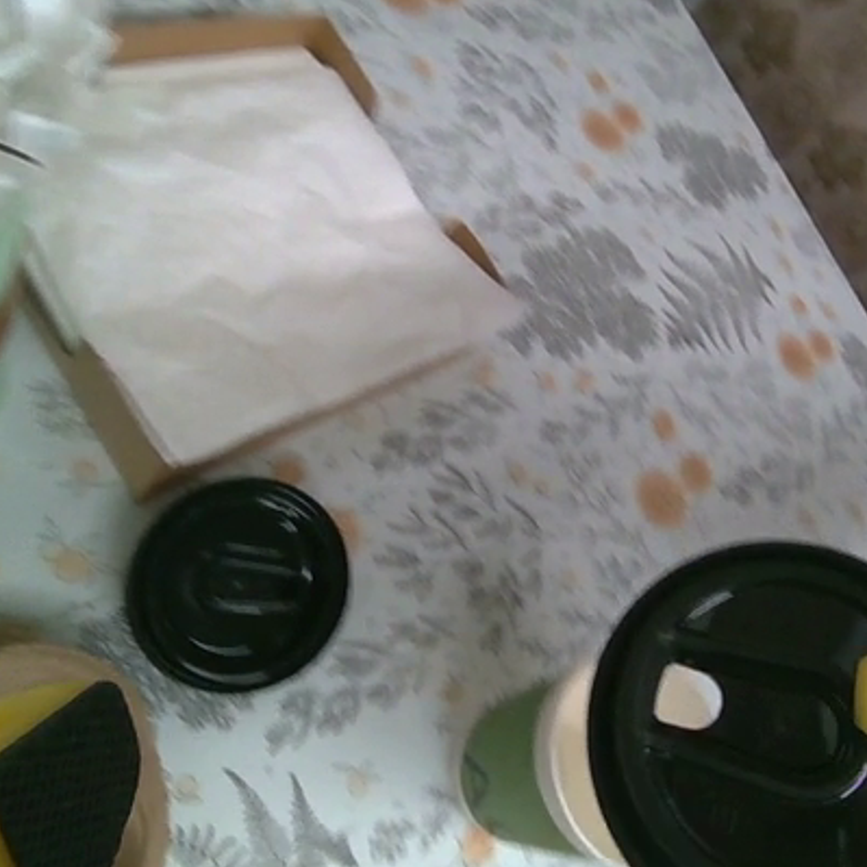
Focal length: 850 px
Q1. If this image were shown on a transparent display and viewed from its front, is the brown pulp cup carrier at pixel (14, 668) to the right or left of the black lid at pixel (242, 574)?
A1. left

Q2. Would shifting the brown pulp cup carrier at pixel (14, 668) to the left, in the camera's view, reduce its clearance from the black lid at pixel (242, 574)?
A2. no

